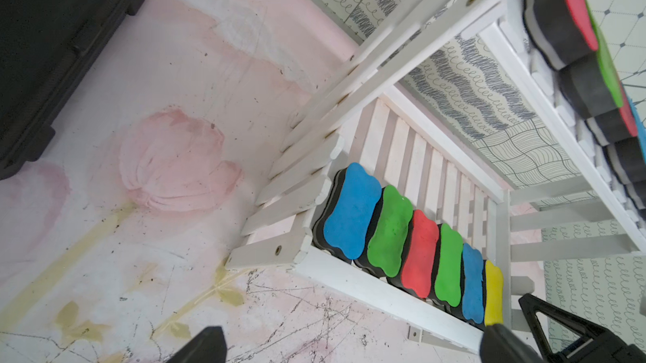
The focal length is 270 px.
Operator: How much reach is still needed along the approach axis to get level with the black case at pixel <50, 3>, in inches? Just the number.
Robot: 6.9
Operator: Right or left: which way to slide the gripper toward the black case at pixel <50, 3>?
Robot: left
